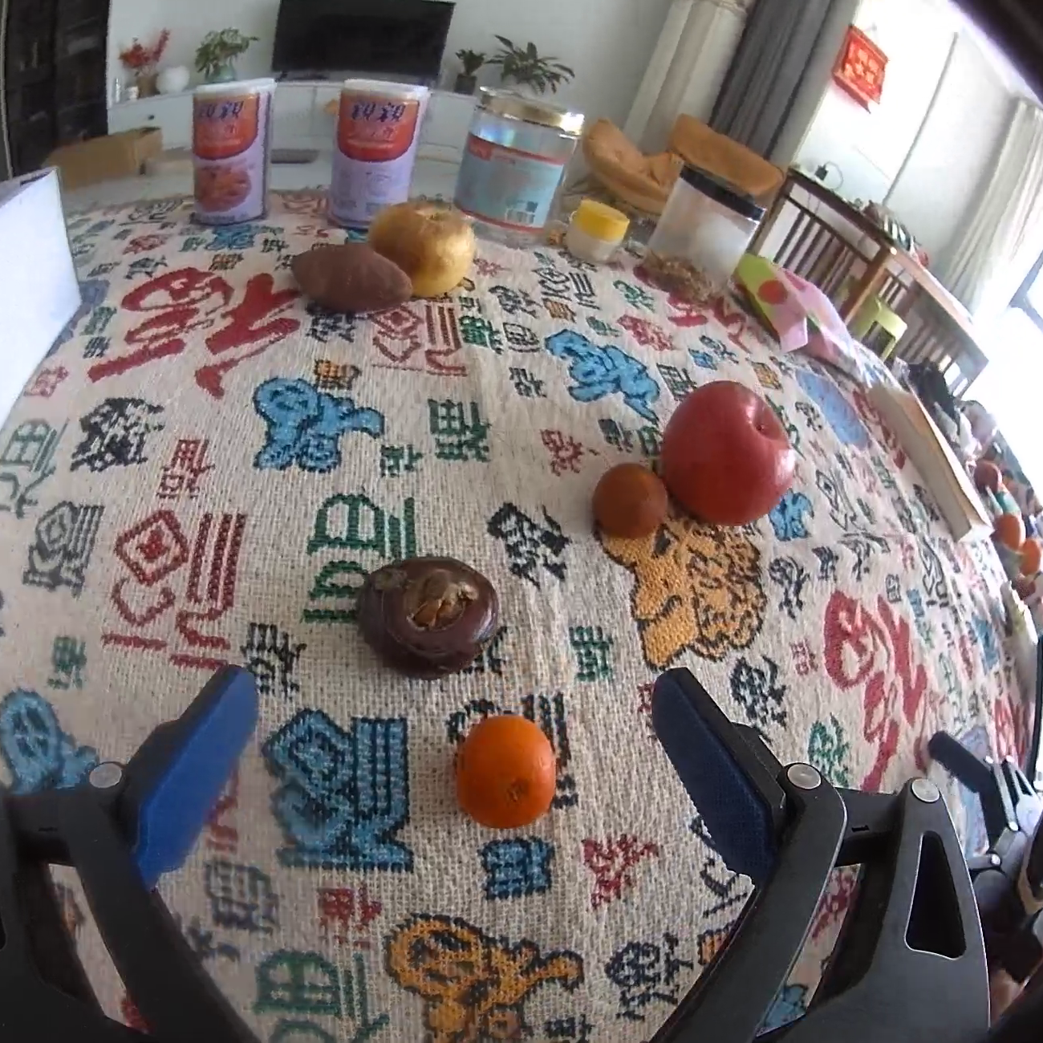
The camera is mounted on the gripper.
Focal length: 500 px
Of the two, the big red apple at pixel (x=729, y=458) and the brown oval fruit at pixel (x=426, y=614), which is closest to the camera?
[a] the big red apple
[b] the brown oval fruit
b
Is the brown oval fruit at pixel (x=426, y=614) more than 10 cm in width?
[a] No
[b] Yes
a
